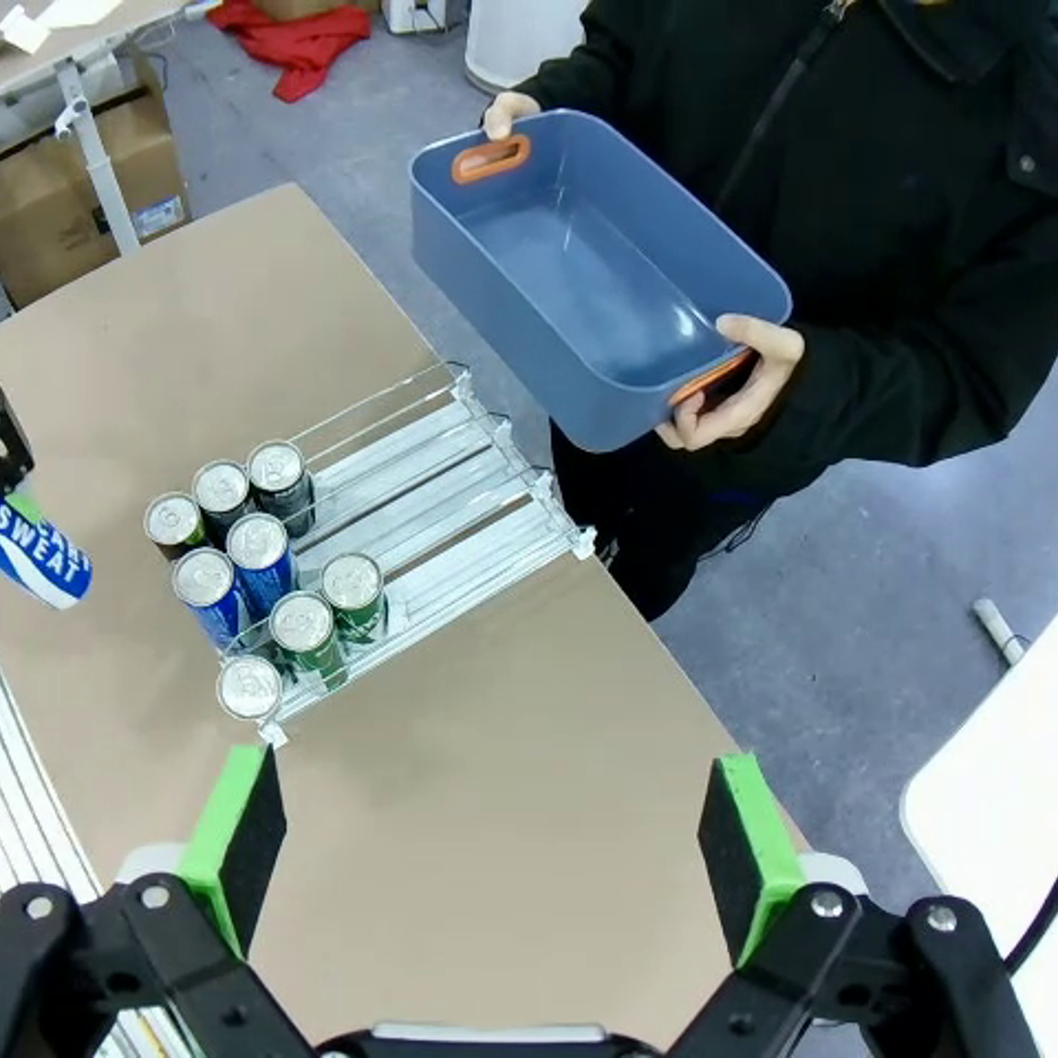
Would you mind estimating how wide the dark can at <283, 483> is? 2.1 inches, roughly.
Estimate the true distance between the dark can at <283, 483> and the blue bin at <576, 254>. Around 13.0 inches, point to point.
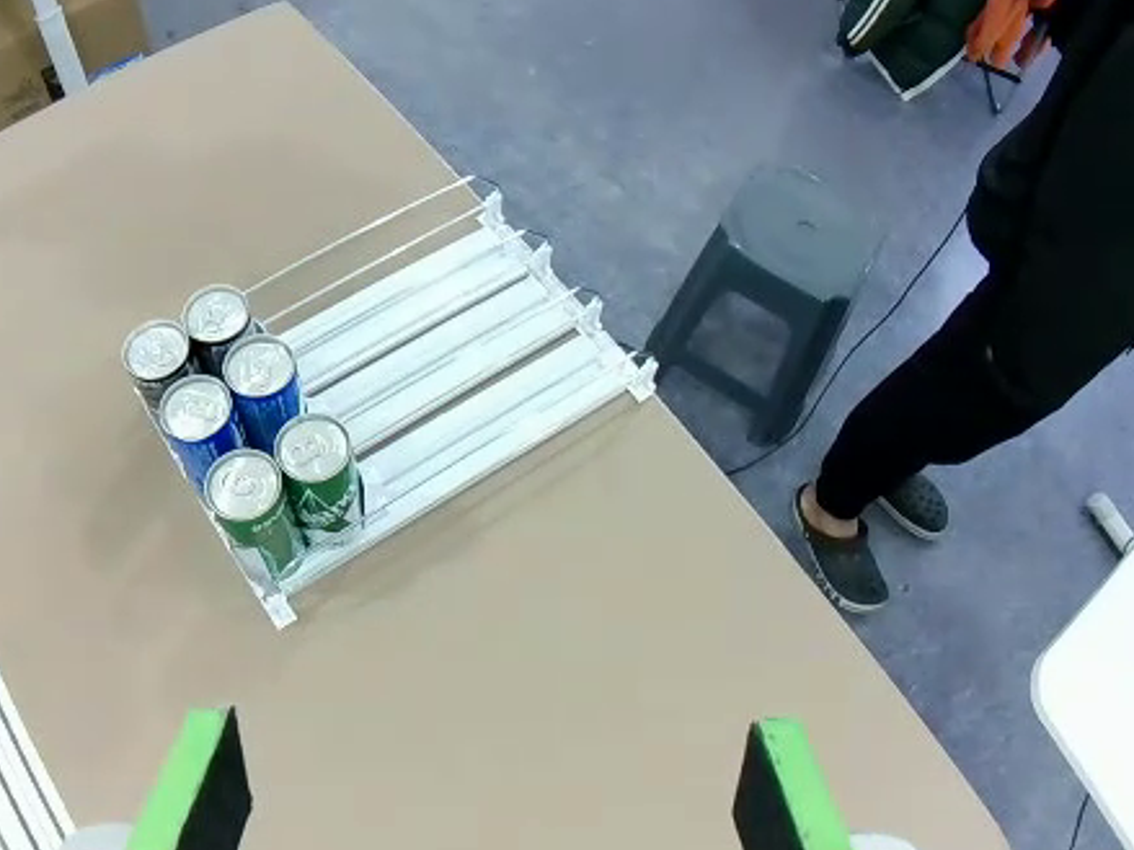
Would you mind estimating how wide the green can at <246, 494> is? 1.8 inches, roughly.
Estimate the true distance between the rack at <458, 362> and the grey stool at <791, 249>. Around 35.6 inches, point to point.
